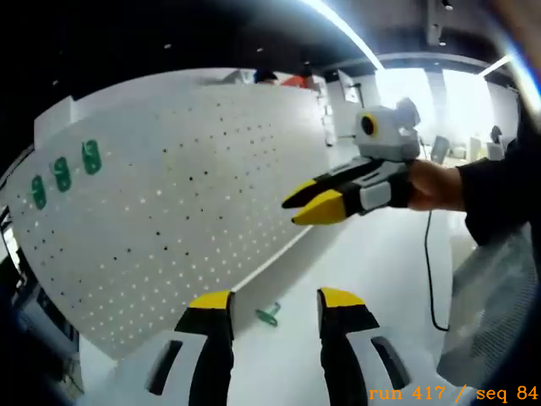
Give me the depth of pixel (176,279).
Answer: ~236 mm
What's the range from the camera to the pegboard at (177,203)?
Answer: ~229 mm
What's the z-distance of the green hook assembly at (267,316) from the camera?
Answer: ~240 mm
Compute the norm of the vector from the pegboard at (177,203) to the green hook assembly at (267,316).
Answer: ~213 mm
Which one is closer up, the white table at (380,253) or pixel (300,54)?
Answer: The white table at (380,253)
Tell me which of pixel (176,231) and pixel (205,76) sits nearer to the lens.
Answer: Pixel (176,231)
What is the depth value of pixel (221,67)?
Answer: ~2360 mm
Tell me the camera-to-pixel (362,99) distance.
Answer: ~1632 mm
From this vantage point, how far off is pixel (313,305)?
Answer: ~260 mm
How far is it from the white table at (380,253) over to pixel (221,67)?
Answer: ~3443 mm
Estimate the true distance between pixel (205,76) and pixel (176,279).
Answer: ~3141 mm
